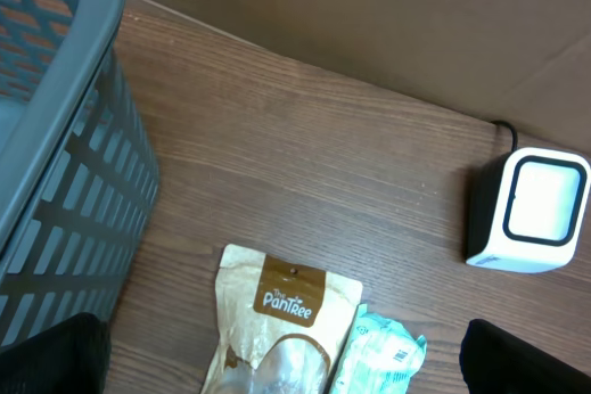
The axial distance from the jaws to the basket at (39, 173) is 55 millimetres.
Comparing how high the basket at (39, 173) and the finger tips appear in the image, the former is higher.
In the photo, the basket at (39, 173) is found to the left of the gripper.
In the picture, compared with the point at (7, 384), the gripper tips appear higher.
